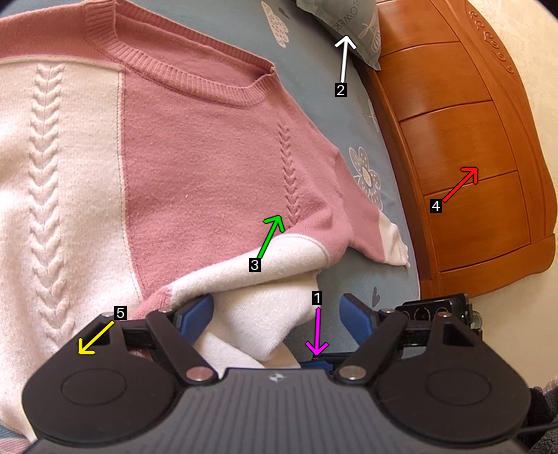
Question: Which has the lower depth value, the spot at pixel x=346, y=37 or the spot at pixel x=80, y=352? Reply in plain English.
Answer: It's the spot at pixel x=80, y=352.

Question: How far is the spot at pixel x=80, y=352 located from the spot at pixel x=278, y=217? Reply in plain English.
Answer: Just about 213 millimeters.

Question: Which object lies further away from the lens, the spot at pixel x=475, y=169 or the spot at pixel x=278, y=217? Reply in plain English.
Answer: It would be the spot at pixel x=475, y=169.

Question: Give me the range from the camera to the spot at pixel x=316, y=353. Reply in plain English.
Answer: 257 millimeters or so.

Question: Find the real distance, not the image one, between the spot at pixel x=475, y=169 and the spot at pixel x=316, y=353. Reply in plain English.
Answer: Close to 782 millimeters.

